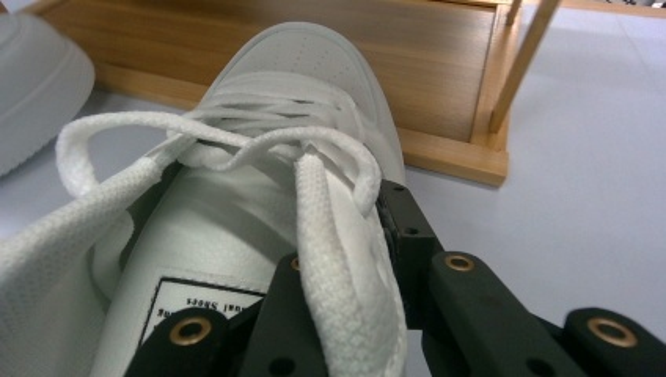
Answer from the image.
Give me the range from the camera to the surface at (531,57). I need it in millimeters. 168 millimeters
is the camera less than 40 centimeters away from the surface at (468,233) yep
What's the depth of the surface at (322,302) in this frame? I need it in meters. 0.060 meters
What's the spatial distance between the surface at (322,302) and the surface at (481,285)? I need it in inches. 1.2 inches
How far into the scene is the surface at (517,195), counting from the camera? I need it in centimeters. 18.8 centimeters
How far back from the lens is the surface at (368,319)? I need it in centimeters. 5.9 centimeters
